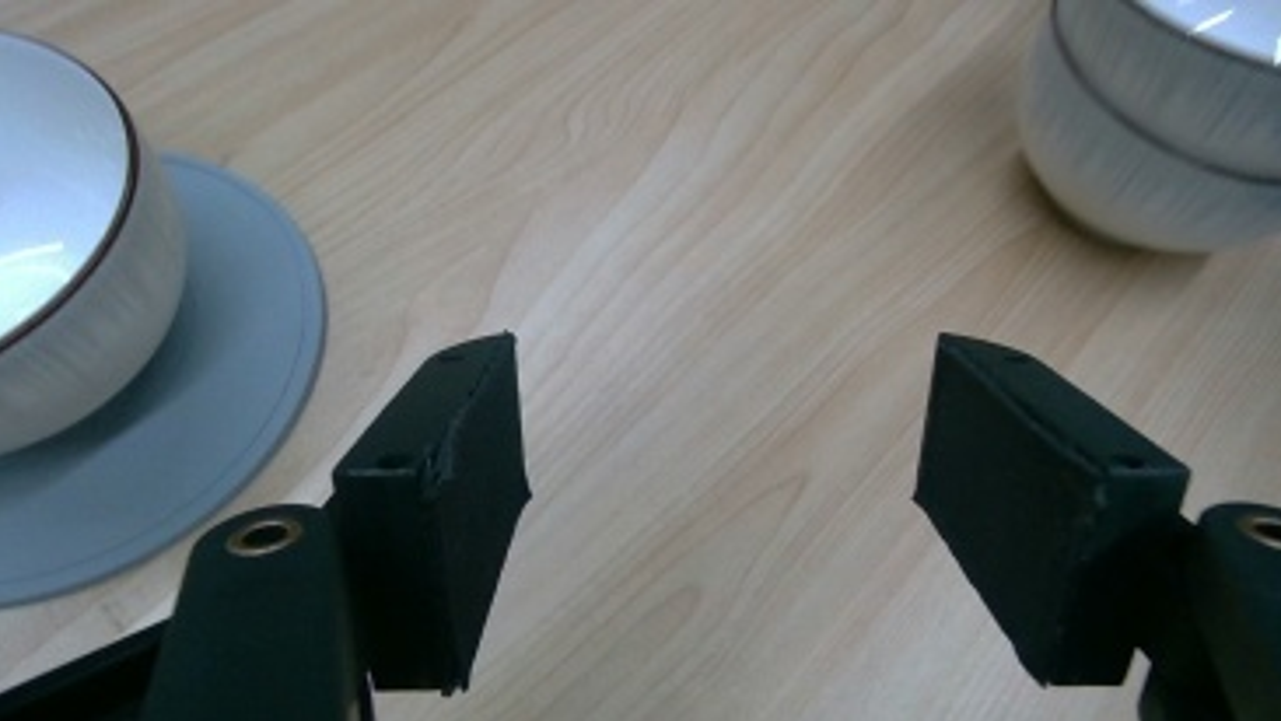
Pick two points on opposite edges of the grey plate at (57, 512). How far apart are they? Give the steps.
Actual size ≈ 13.7 cm
Edges: (4, 602), (282, 216)
Size in the image = √((282 - 4)² + (602 - 216)²) = 476 px
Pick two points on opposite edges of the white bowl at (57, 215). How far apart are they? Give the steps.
Actual size ≈ 9.5 cm
Edges: (61, 54), (61, 428)
Size in the image = 428 - 54 = 374 px
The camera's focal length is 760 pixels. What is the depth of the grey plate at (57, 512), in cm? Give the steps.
Distance from the camera = focal length × actual size / size in the image = 760 × 13.7 / 476 = 21.9 cm
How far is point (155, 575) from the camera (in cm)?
20.4
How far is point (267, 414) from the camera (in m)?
0.223
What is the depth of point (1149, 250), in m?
0.283
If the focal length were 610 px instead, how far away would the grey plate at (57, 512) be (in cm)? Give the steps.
Distance from the camera = focal length × actual size / size in the image = 610 × 13.7 / 476 = 17.6 cm
